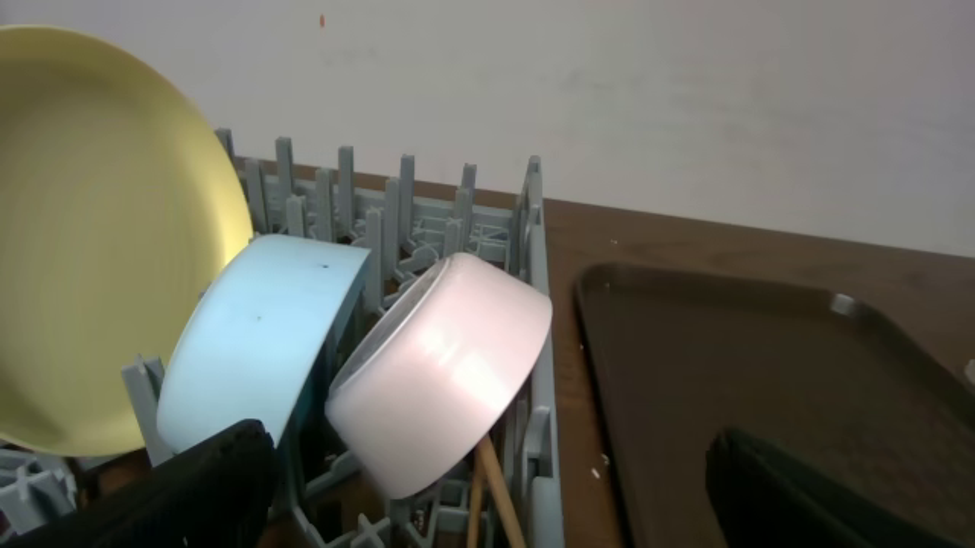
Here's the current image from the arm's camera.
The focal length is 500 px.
The fingertips would come level with the white bowl seen at 431,378 after a forward move of 0.078 m.
The gripper's remaining advance to be level with the yellow plate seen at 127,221 is 0.160 m.
With respect to the gripper tips, the lateral displacement of the white bowl seen at 431,378 is 0.021 m left.
To grasp the yellow plate, the jaws have to slide left.
